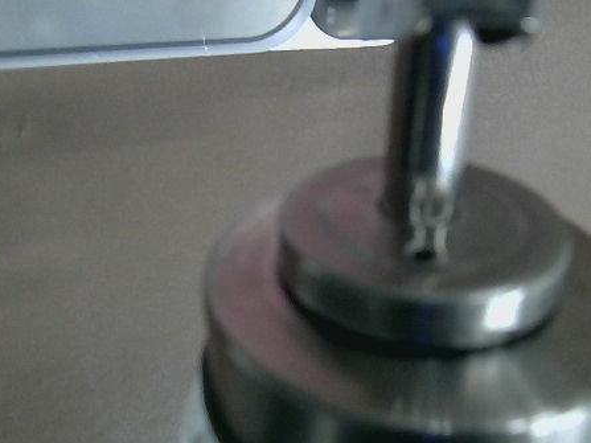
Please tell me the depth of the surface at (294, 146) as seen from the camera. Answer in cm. 26.5
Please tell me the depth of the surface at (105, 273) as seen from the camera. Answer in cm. 26.6
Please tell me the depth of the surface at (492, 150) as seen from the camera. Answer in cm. 30.2
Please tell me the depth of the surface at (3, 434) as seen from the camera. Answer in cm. 29.0
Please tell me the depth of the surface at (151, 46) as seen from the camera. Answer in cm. 19.1
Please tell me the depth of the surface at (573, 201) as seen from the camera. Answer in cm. 33.9
